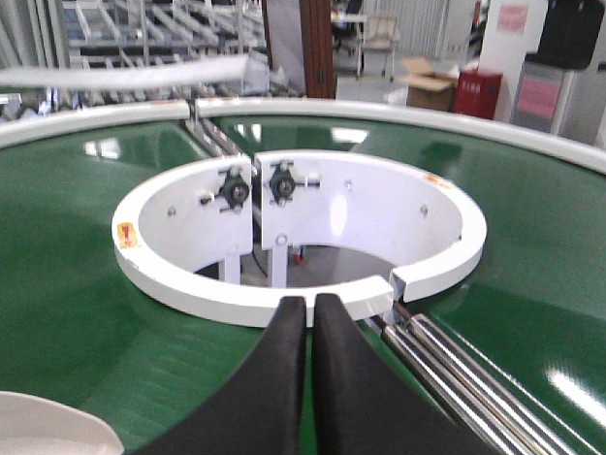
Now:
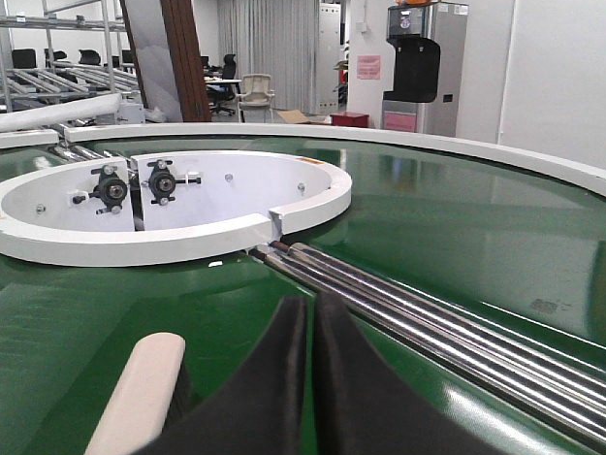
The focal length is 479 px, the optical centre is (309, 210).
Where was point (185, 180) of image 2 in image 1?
[304, 184]
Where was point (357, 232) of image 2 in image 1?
[486, 302]
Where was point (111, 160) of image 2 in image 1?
[237, 160]
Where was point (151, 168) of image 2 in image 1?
[273, 169]
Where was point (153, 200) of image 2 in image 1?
[272, 200]
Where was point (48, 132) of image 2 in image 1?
[181, 106]
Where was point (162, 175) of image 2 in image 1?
[283, 177]
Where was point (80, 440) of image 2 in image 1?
out of view
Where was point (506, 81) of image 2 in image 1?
out of view
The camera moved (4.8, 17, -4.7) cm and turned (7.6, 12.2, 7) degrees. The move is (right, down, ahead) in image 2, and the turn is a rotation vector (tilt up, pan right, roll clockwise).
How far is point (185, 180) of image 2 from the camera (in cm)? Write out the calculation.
Same point in image 1: (304, 184)
Lens distortion: small
Without the rotation = (304, 184) rotated by (-7.6, -12.2, -7) degrees = (201, 255)
Disparity in y = 255 - 180 = 75 px
Pixels from centre = 255 - 210 = 45 px
Depth = (focal length · move down - pixels from centre · move ahead) / disparity = (479 · 17 - 45 · (-4.7)) / 75 = (8143 - (-211.5)) / 75 = 8354.5 / 75 = 111.4 cm
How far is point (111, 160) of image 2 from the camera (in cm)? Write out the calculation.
Same point in image 1: (237, 160)
Lens distortion: small
Without the rotation = (237, 160) rotated by (-7.6, -12.2, -7) degrees = (126, 239)
Disparity in y = 239 - 160 = 79 px
Pixels from centre = 239 - 210 = 29 px
Depth = (focal length · move down - pixels from centre · move ahead) / disparity = (479 · 17 - 29 · (-4.7)) / 79 = (8143 - (-136.3)) / 79 = 8279.3 / 79 = 104.8 cm
